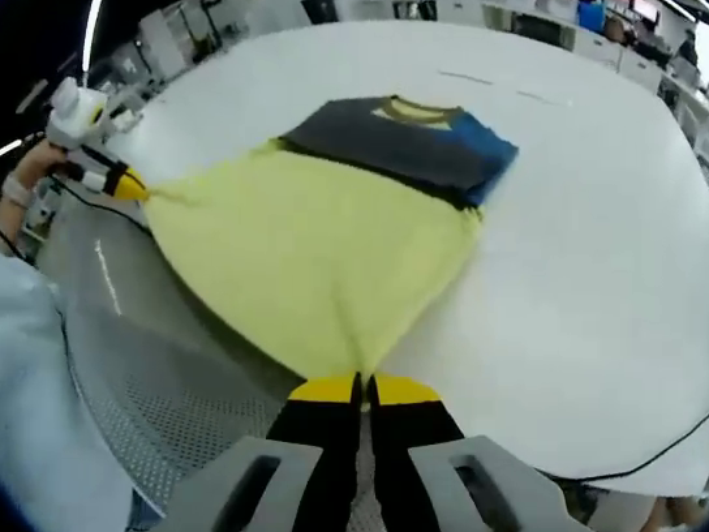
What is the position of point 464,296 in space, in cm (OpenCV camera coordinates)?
(9.7, 2.8, 23.0)

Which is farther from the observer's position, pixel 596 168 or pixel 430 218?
pixel 596 168

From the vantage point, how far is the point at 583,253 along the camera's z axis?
8.62 inches

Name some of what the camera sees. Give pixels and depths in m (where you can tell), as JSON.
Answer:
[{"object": "table", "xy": [591, 252], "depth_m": 0.217}, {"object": "thin black cable", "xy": [683, 437]}, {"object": "yellow garment", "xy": [323, 258]}]

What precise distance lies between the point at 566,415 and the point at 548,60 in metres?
0.88

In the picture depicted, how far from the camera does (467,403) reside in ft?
0.61

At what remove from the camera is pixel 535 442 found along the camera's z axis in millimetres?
152

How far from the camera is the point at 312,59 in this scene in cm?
65.9

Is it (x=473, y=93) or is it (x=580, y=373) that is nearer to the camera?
(x=580, y=373)

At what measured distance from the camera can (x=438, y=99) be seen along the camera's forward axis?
1.325 feet

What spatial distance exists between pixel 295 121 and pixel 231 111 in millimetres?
257

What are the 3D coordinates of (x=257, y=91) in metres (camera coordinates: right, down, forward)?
(-0.262, -0.454, 0.591)

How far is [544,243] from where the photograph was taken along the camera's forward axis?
23.7 centimetres

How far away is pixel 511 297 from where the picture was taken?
21.9 cm

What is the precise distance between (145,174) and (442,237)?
0.69 metres

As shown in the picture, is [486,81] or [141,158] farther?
[141,158]

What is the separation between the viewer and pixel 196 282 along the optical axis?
0.21 m

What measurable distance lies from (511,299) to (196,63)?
6.66 metres
